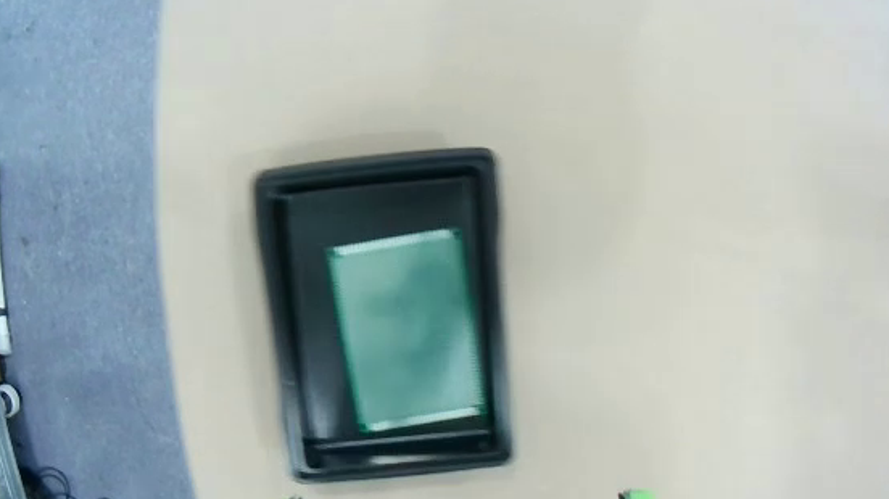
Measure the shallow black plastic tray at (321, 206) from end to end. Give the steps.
Physical size ≈ 18.7 cm
Opposite edges: (372, 156), (400, 473)
Size in pixels = √((400 − 372)² + (473 − 156)²) = 318 px
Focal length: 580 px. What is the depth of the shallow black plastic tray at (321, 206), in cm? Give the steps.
Distance from the camera = focal length × physical size ÷ size in pixels = 580 × 18.7 ÷ 318 = 34.1 cm
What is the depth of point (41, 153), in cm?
108.3
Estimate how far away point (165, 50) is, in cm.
31.0
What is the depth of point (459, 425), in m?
0.367
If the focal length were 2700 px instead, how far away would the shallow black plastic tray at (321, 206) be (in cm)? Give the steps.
Distance from the camera = focal length × physical size ÷ size in pixels = 2700 × 18.7 ÷ 318 = 158.8 cm
